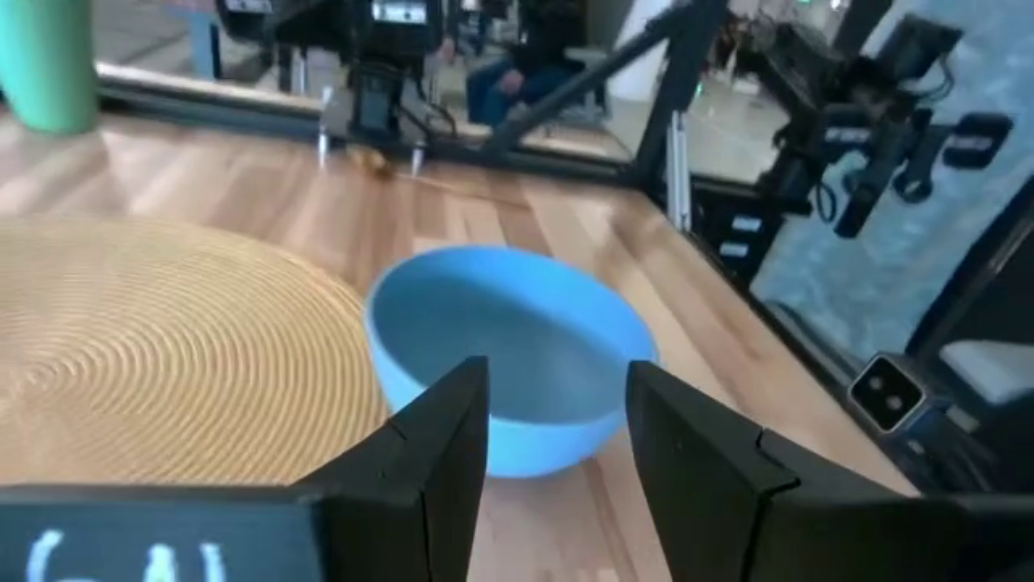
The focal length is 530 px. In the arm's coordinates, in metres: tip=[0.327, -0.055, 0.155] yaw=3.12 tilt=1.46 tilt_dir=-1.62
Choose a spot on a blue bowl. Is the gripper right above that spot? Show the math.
Blue bowl: pixel (469, 301)
Where the gripper would land: below the picture
Error right in the picture ≈ -0.025 m
Error up in the picture ≈ 0.201 m
Picture right, in the arm's axes = (cos(yaw), sin(yaw)) = (cos(3.12), sin(3.12)) = (-1.000, 0.022)
Picture up, in the arm's axes = (-sin(yaw), cos(yaw)) = (-0.022, -1.000)
Move = error right · picture right + error up · picture up = -0.025 · (-1.000, 0.022) + 0.201 · (-0.022, -1.000) = (0.021, -0.202) m
New position = tip + move = (0.327, -0.055) + (0.021, -0.202) = (0.348, -0.257) m
Length of the move = √(0.021² + (-0.202)²) = 0.203 m
Lined up (within 0.02 m)? 0.203 ≥ 0.02, so no
